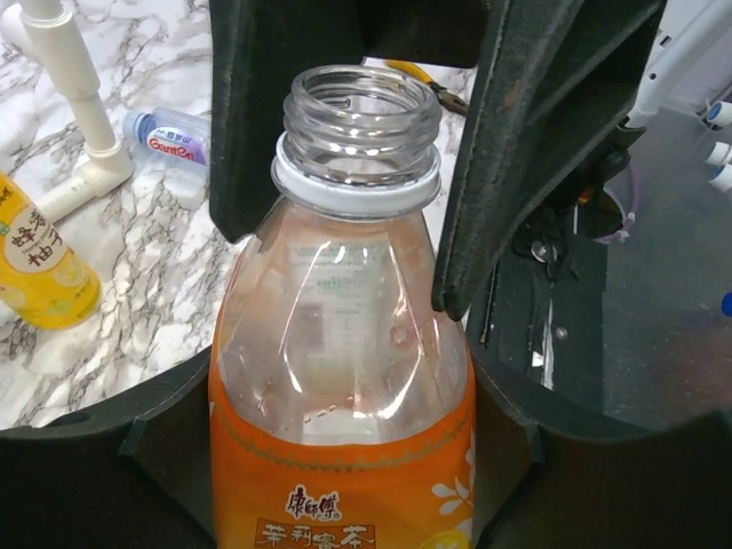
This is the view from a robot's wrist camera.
Splitting the image down the middle, would the right piece hold more or less of the yellow bottle seen at <49, 285> than the left piece?
A) less
B) more
A
Stretching a string straight from the camera to each, which of the yellow bottle seen at <49, 285> or the white cap seen at <380, 200> needs more string?
A) the white cap
B) the yellow bottle
B
Keeping the white cap seen at <380, 200> visible while masking the yellow bottle seen at <49, 285>, from which side of the image should a card slide in: left or right?
A) left
B) right
A
